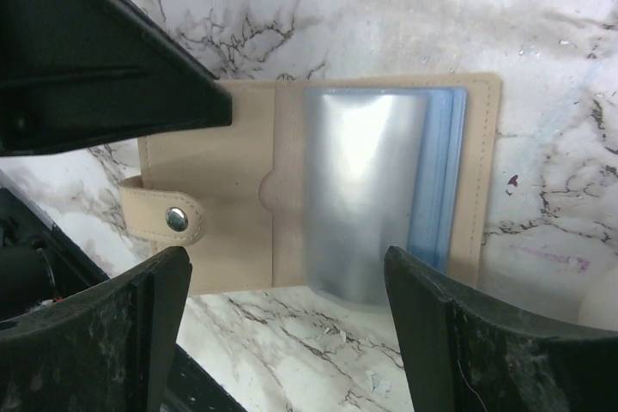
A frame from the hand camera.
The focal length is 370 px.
Query: Please report the distance between the fingertips and the card holder at (224, 172).
1) 5 centimetres 2) 9 centimetres 3) 15 centimetres 4) 3 centimetres
Result: 1
